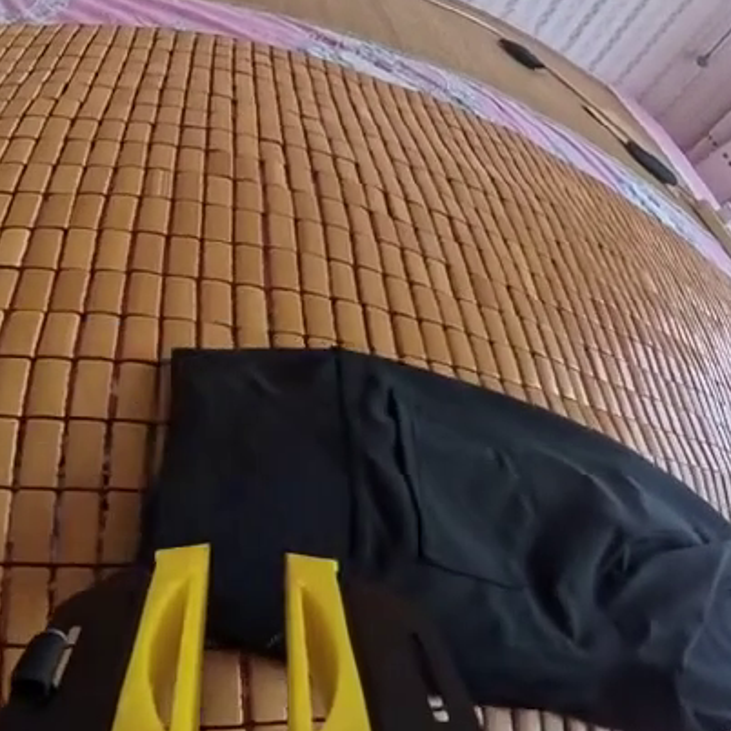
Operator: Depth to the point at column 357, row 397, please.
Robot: 0.304 m
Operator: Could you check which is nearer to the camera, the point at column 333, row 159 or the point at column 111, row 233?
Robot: The point at column 111, row 233
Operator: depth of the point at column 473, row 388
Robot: 0.362 m
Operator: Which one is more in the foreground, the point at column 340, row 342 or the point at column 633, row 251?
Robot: The point at column 340, row 342
